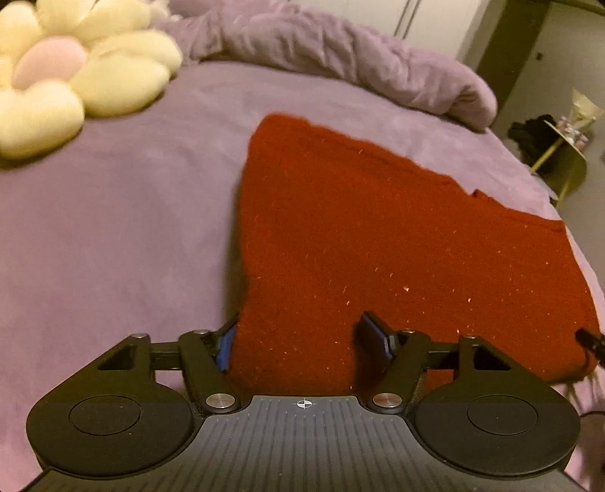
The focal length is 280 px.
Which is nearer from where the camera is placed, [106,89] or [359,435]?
[359,435]

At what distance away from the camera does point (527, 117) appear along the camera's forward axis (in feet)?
5.99

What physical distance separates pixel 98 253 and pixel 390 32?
2053 mm

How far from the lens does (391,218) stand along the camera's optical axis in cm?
20.7

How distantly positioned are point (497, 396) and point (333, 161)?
229 mm

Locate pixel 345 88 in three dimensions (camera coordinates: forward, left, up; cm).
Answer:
(61.0, -10.7, 39.7)

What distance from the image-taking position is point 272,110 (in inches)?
16.55

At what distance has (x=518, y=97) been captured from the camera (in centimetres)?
191.7

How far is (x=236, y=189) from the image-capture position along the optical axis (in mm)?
272

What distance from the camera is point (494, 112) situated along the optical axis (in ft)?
2.17

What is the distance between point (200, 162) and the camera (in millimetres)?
288

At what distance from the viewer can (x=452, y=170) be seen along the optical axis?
438 mm

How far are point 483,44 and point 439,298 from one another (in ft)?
13.29

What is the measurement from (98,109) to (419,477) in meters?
0.49

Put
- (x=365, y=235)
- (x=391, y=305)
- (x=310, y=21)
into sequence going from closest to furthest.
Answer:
1. (x=391, y=305)
2. (x=365, y=235)
3. (x=310, y=21)

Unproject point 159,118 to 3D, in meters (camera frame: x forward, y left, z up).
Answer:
(0.335, 0.203, 0.187)

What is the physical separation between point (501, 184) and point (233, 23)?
73.6 centimetres

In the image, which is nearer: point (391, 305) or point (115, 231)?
point (391, 305)

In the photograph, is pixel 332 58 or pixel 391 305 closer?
pixel 391 305

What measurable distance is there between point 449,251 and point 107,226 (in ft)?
0.92

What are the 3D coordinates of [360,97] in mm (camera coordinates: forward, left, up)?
(581, -135, 353)

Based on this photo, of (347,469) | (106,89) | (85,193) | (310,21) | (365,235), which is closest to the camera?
(347,469)

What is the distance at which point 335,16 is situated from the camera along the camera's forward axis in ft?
1.88
